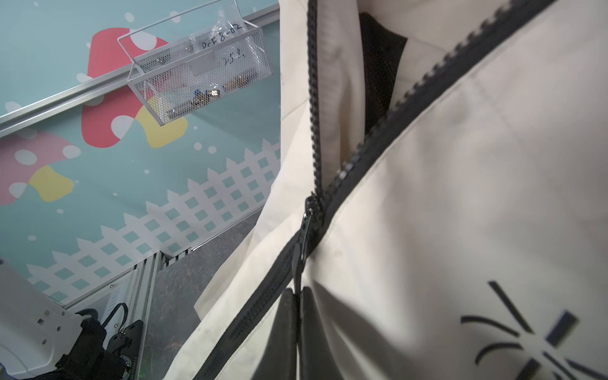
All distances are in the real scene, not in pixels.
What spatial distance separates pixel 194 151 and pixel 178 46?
23.1 centimetres

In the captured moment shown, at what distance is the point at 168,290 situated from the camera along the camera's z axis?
20.53 inches

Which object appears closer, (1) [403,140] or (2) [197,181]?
(1) [403,140]

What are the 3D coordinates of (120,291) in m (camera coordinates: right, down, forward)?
(-0.480, 0.269, 0.570)

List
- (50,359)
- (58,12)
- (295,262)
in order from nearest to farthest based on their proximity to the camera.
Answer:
(295,262) → (50,359) → (58,12)

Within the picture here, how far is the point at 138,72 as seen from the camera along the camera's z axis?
1.385 ft

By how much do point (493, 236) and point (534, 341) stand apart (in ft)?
0.12

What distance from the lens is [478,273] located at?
7.2 cm

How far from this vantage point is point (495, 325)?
0.241 feet

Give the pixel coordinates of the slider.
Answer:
(311, 210)

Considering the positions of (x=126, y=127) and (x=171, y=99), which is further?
(x=126, y=127)

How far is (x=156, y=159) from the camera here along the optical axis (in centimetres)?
54.9

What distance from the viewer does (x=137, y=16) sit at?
0.44 metres

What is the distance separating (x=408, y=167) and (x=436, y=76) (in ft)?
0.09

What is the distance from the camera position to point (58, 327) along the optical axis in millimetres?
288

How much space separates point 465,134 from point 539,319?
60 millimetres

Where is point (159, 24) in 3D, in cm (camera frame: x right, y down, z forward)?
(-29.8, -31.6, 45.2)

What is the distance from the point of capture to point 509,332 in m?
0.07

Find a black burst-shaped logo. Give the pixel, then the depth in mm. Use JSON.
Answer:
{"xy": [539, 342], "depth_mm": 70}
